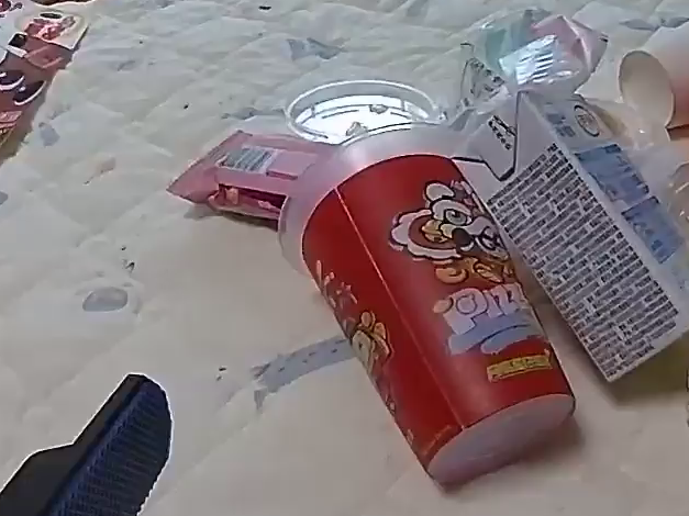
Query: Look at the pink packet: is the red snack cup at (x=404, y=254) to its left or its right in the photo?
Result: Right
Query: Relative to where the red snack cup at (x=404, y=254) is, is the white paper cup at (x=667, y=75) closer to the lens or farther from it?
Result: Farther
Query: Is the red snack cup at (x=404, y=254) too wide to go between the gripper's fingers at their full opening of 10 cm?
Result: No
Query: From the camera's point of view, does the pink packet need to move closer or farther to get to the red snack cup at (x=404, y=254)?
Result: Closer
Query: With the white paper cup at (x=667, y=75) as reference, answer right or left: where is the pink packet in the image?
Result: Left
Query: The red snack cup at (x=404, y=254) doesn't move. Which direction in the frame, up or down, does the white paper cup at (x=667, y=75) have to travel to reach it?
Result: Down
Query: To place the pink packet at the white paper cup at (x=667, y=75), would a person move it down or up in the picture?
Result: Up
